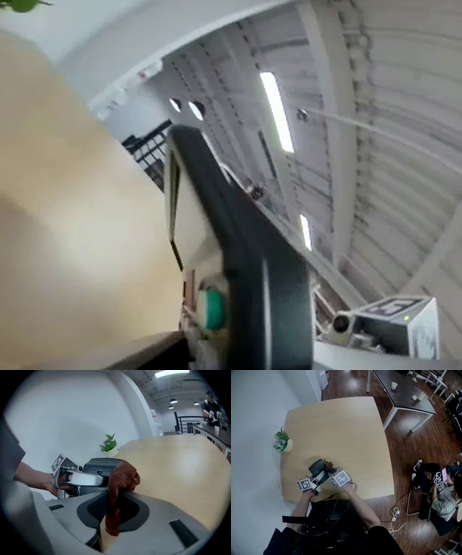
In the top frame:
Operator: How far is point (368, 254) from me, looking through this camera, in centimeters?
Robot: 330 cm
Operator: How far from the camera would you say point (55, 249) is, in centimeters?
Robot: 13 cm
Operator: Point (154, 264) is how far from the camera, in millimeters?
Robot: 313 mm
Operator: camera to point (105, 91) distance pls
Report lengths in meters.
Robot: 1.02 m
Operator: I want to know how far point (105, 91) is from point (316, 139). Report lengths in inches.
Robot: 117 in
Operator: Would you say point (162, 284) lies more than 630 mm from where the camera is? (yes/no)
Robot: No
